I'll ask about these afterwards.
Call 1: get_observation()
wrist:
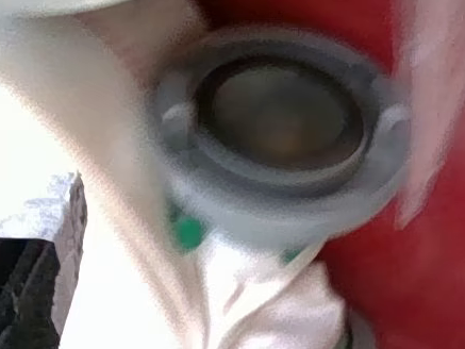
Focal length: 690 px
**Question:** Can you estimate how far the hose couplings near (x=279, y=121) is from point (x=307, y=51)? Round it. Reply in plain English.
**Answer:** Roughly 4 centimetres in a straight line.

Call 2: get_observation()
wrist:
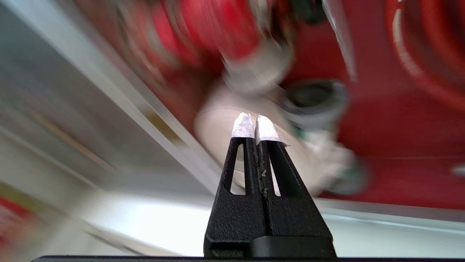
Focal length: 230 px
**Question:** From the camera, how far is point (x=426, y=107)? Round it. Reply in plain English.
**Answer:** Around 40 centimetres.

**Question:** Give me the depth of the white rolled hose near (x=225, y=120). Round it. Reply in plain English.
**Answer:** Its depth is about 41 centimetres.

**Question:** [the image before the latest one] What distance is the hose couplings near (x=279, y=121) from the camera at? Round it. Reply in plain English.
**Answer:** Close to 29 centimetres.

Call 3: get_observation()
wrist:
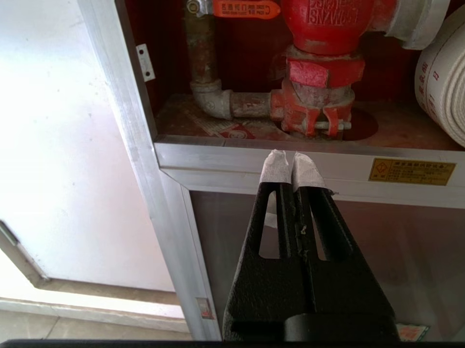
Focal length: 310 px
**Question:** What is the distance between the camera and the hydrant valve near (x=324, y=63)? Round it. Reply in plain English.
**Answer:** Somewhere near 34 centimetres.

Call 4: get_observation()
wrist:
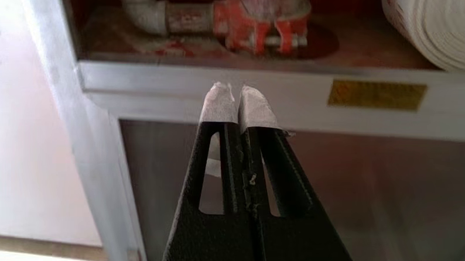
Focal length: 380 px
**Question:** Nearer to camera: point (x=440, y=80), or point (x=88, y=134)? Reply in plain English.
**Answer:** Point (x=440, y=80) is the nearer one.

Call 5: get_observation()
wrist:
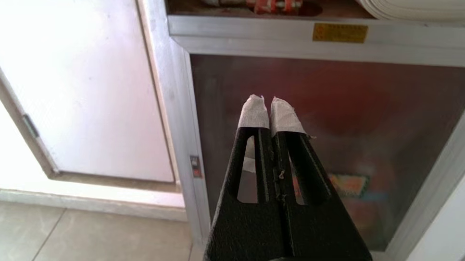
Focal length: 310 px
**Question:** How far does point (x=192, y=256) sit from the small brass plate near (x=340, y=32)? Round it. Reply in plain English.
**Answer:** I'd say 103 centimetres.

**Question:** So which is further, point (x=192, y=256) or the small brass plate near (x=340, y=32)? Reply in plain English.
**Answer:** Point (x=192, y=256), by depth.

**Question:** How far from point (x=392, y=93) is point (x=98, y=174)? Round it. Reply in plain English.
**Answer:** It comes to 114 centimetres.

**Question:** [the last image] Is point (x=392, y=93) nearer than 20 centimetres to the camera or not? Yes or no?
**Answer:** No

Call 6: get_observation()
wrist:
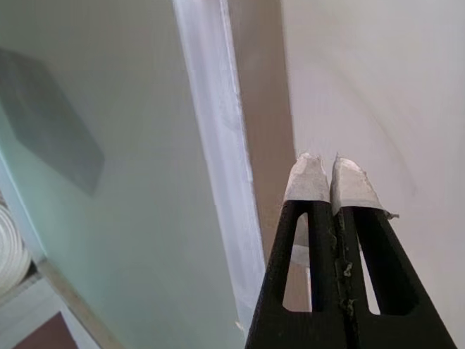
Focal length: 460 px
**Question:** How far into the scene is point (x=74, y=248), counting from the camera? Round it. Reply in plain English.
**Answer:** I'd say 61 centimetres.

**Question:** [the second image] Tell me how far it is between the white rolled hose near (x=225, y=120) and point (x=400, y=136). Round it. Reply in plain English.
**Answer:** That's roughly 36 centimetres.

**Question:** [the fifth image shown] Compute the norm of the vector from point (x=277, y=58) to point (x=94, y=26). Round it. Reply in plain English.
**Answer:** That's roughly 55 centimetres.

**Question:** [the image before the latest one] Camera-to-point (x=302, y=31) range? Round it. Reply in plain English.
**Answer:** I'd estimate 55 centimetres.

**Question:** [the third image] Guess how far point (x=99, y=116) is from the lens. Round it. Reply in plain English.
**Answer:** Looks like 67 centimetres.

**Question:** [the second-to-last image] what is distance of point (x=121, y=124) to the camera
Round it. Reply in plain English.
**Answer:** Estimated at 109 centimetres.

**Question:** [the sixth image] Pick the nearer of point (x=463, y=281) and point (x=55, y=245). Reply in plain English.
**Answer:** Point (x=463, y=281) is closer to the camera.

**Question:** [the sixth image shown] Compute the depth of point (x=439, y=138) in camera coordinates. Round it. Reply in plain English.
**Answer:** 28 centimetres or so.

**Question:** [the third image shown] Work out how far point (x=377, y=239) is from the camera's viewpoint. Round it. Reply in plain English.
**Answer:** Somewhere near 44 centimetres.

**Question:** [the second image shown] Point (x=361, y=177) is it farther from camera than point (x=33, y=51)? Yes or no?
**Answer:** Yes

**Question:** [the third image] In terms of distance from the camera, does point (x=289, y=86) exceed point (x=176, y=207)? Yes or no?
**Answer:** No

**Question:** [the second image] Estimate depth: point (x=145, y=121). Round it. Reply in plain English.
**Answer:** Point (x=145, y=121) sits about 41 centimetres away.

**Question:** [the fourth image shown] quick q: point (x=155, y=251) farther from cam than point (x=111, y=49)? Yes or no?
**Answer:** Yes

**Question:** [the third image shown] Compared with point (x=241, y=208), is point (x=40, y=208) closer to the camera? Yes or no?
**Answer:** No

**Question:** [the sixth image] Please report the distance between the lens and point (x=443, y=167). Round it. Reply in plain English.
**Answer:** 29 centimetres or so.

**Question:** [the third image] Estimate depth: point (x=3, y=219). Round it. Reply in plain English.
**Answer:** Approximately 98 centimetres.

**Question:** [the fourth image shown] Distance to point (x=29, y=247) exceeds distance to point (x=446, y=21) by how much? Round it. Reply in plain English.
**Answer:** The gap is 69 centimetres.

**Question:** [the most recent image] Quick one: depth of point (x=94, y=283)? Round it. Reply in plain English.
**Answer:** The camera is 60 centimetres from point (x=94, y=283).

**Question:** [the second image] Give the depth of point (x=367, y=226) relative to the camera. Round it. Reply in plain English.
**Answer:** 42 centimetres from the camera.

